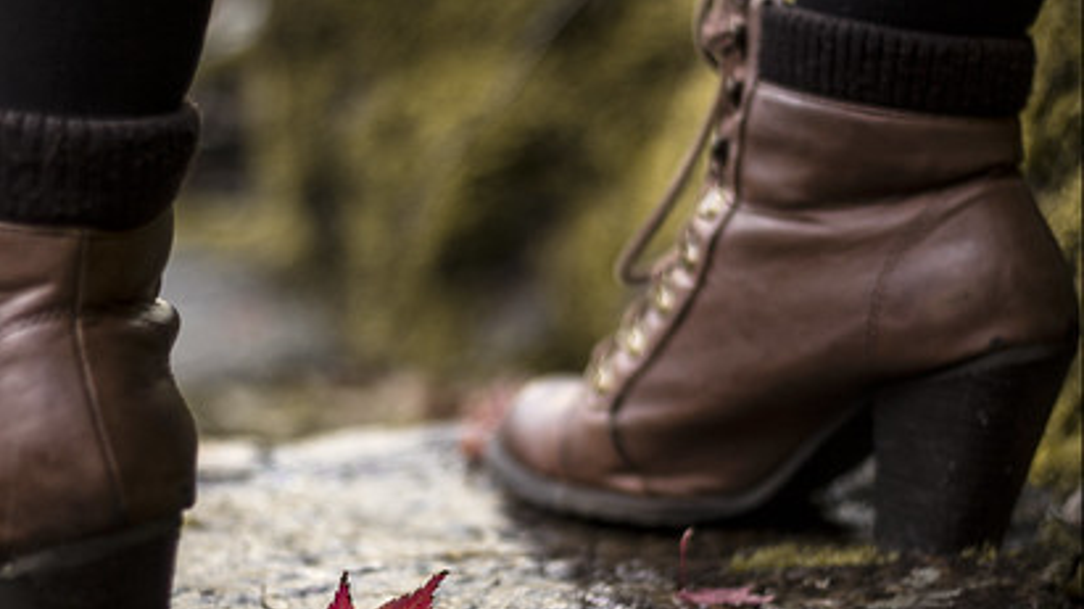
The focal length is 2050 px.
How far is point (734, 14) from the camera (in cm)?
87.4
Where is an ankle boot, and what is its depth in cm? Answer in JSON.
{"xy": [43, 420], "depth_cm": 63.7}
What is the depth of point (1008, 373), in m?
0.825
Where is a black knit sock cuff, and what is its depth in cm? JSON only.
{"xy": [43, 162], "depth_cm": 63.3}
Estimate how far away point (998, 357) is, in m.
0.826
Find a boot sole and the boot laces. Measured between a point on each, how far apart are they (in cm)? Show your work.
Boot sole: at (908, 438), depth ≈ 86.0 cm
Boot laces: at (684, 257), depth ≈ 91.8 cm
Offset across the image ≈ 11.8 cm
Depth offset = 91.8 - 86.0 = 5.8 cm
Straight-line distance = √(offset across the image² + depth offset²) = √(11.8² + 5.8²) = 13.1 cm
